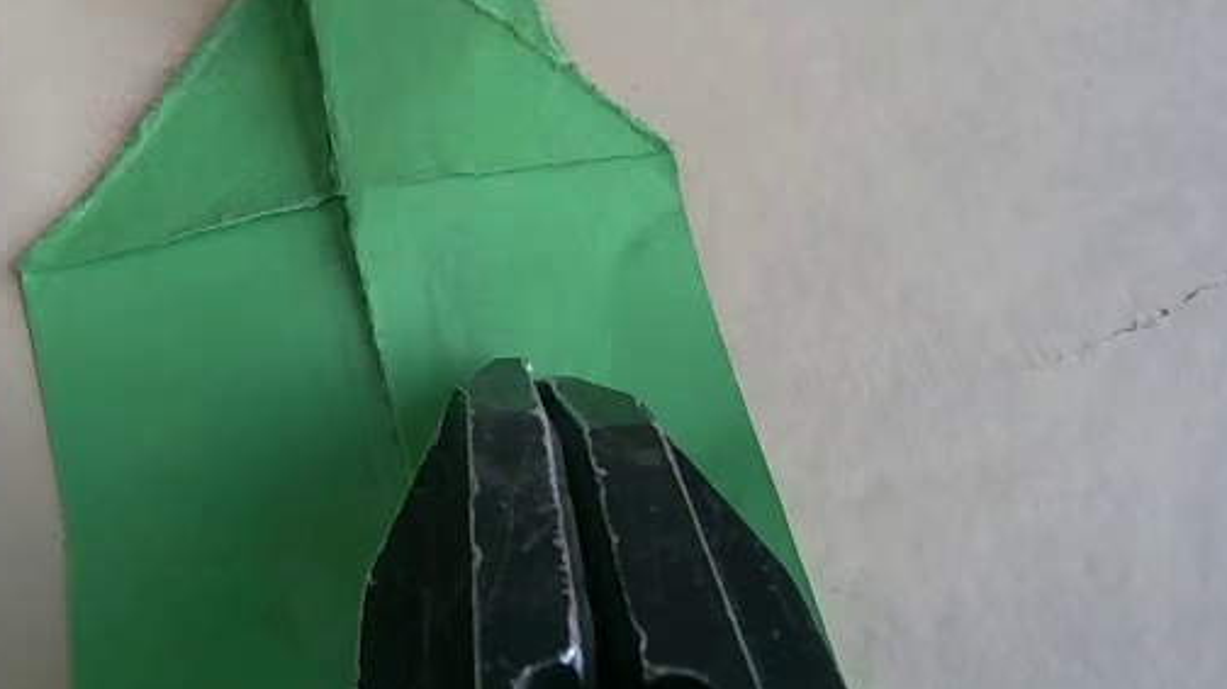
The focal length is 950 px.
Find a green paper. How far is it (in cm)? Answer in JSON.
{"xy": [381, 193], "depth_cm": 11.7}
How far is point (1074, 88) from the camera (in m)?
0.12
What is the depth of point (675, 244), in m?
0.11
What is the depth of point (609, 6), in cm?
12.7
